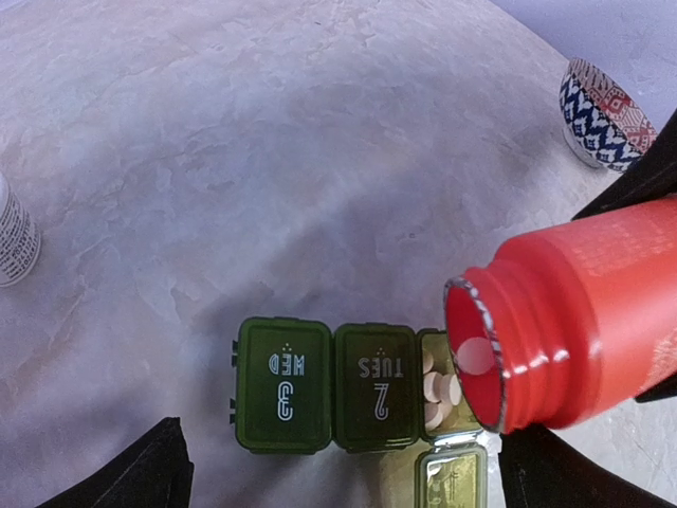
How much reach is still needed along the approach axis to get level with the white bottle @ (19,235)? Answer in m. 0.034 metres
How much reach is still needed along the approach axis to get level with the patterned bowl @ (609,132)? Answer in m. 0.161 metres
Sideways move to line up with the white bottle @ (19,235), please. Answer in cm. left by 12.1 centimetres
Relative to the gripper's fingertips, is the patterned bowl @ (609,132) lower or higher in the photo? higher
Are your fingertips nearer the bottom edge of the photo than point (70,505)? no
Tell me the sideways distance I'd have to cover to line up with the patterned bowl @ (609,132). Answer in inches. right by 7.5 inches
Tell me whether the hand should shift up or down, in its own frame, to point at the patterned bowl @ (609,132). up
